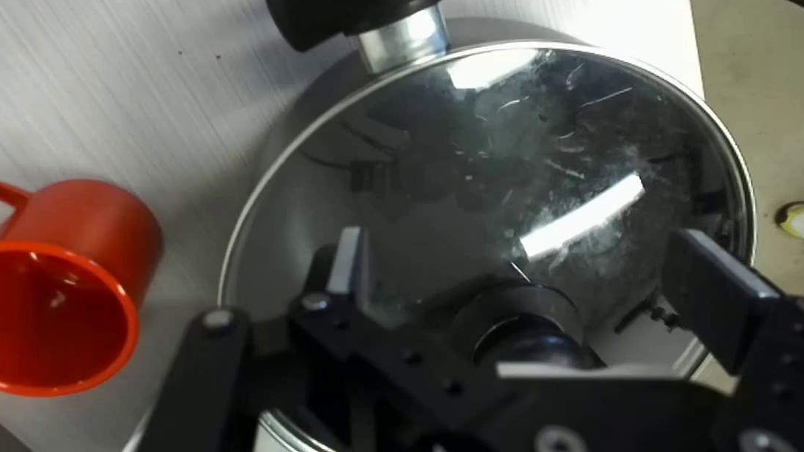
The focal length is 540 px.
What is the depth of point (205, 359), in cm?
9.6
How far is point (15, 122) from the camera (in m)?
0.293
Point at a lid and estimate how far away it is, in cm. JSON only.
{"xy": [520, 165], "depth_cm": 22.1}
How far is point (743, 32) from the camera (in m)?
1.375
